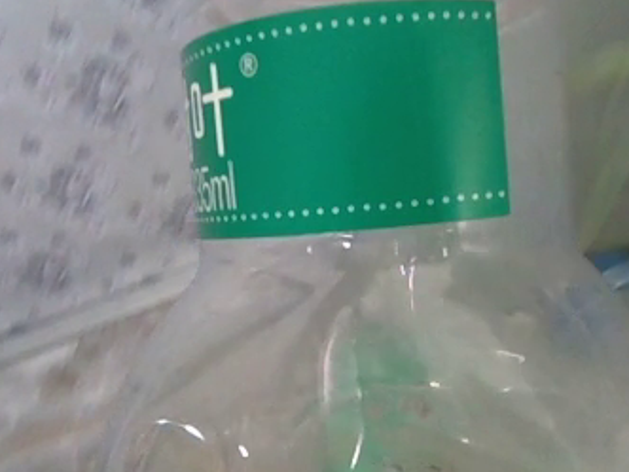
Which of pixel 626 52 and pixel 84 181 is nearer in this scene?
pixel 626 52

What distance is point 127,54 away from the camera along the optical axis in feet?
1.555

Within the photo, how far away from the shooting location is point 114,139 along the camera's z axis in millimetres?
518

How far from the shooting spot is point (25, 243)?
56.5cm

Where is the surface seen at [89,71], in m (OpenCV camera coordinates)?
(-0.133, -0.098, 0.475)

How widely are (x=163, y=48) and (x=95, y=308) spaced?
236mm

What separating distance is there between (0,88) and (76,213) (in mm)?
113

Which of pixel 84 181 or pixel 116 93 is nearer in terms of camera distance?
pixel 116 93

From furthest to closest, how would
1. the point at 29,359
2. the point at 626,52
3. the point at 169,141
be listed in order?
the point at 29,359
the point at 169,141
the point at 626,52

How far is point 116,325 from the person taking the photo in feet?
1.932

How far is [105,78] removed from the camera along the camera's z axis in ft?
1.581

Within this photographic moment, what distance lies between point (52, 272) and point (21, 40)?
0.660 ft

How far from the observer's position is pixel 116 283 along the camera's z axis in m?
0.622

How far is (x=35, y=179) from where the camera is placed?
1.724 ft

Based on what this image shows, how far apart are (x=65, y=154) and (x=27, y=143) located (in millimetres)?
24

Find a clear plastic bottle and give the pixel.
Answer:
(360, 427)

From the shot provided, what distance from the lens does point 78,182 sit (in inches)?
21.15

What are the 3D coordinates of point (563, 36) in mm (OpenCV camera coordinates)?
(117, -93, 345)
